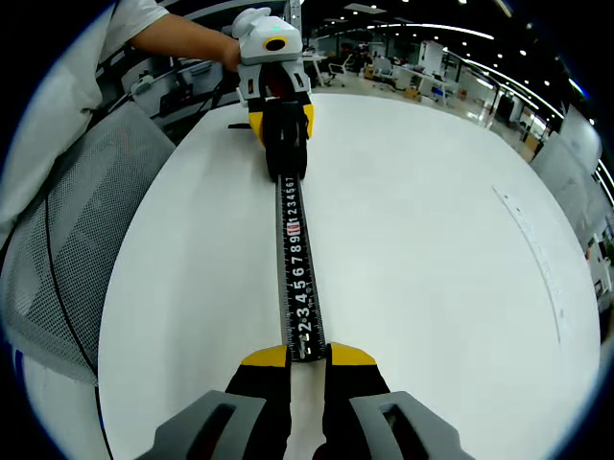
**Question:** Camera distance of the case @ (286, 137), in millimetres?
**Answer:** Roughly 189 millimetres.

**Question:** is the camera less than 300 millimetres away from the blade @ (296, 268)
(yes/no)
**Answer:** Yes.

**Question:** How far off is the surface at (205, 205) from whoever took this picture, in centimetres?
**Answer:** Roughly 20.5 centimetres.

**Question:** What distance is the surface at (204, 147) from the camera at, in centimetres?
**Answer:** Roughly 30.7 centimetres.

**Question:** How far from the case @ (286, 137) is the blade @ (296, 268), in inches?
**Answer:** Roughly 5.3 inches.

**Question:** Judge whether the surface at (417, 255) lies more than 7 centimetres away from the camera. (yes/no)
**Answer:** Yes.

